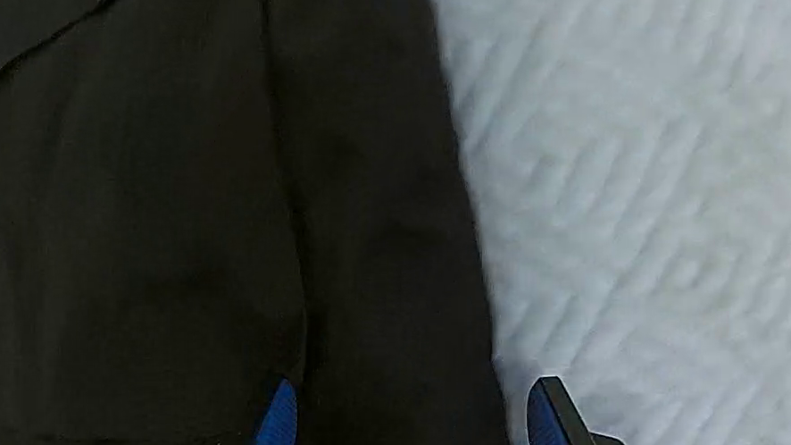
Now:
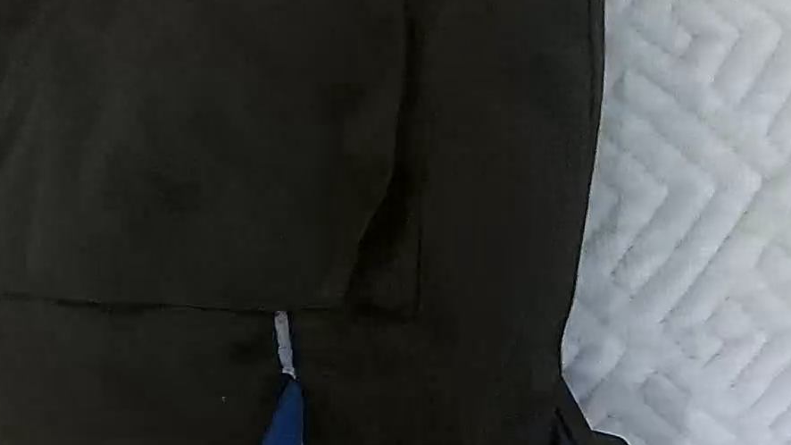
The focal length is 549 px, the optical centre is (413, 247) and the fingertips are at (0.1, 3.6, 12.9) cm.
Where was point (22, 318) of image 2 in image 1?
out of view
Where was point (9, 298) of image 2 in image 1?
out of view
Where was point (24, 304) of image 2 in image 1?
[8, 437]
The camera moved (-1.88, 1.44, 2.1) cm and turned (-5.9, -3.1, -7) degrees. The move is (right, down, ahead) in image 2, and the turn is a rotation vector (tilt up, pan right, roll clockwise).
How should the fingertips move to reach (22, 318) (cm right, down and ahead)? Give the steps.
Same point in image 1: out of view, so can't triangulate
Estimated depth ≈ 14.0 cm
Right of the camera ≈ -12.3 cm
Down from the camera ≈ 2.2 cm
From the fingertips = (right, down, depth) - fingertips = (-12.3, 2.2, 14.0) - (0.1, 3.6, 12.9) = (-12.4, -1.4, 1.1) cm
Would closing now pinch that exact spot? no
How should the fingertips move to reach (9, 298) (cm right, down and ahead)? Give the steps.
Same point in image 1: out of view, so can't triangulate
Estimated depth ≈ 14.1 cm
Right of the camera ≈ -13.0 cm
Down from the camera ≈ 1.7 cm
From the fingertips = (right, down, depth) - fingertips = (-13.0, 1.7, 14.1) - (0.1, 3.6, 12.9) = (-13.1, -1.9, 1.2) cm
Would closing now pinch that exact spot? no
